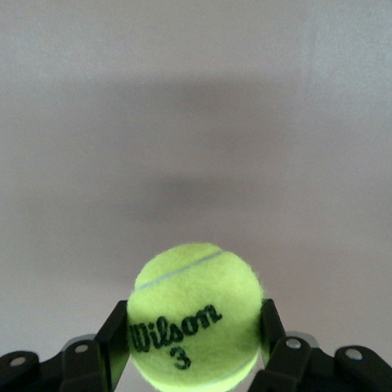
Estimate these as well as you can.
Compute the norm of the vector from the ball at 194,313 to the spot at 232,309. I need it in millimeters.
roughly 16 millimeters
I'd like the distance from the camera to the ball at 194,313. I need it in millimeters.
About 126 millimeters from the camera.
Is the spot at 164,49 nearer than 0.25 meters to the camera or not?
Nope.
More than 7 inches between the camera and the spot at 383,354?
Yep.
